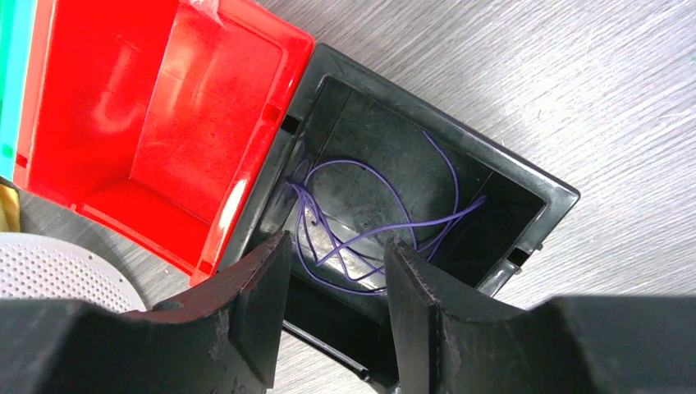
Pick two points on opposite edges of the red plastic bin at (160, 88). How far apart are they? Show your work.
Physical size ≈ 12.1 cm
Edge pixels: (29, 57), (262, 161)
Size in pixels = √((262 - 29)² + (161 - 57)²) = 255 px
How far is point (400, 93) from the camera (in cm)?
13.8
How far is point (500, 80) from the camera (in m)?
0.200
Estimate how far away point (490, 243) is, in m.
0.169
